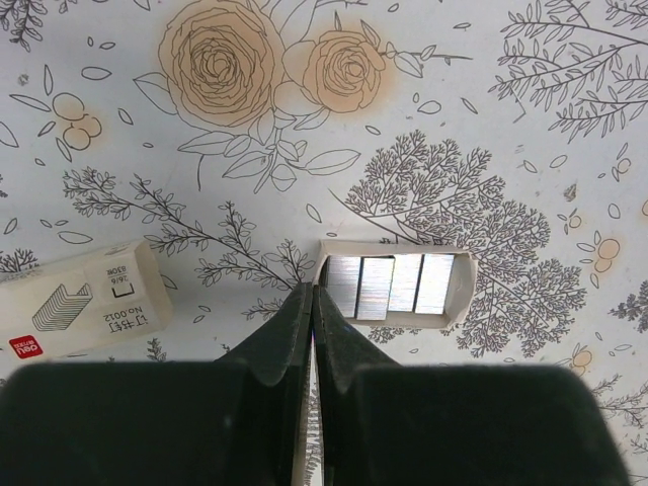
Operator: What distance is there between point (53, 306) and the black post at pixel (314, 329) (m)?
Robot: I can't spot any black post.
Operator: Where in the image can you see a beige staple box?
Robot: (81, 302)
